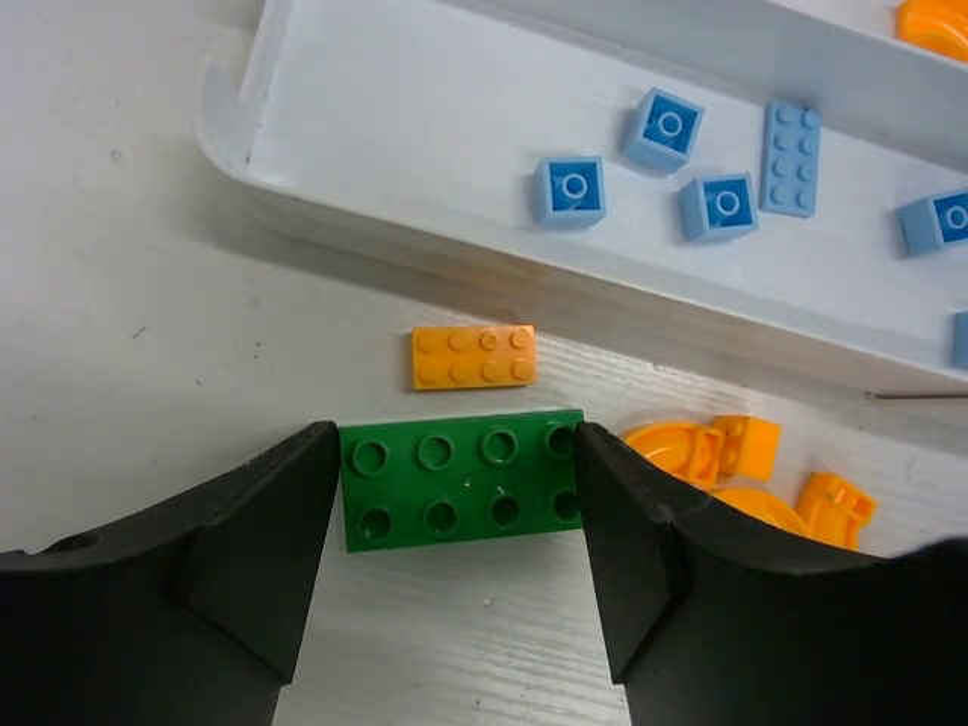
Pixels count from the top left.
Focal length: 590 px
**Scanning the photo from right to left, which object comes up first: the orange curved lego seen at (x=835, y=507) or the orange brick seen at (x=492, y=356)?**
the orange curved lego

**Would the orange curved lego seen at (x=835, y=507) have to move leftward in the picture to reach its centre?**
yes

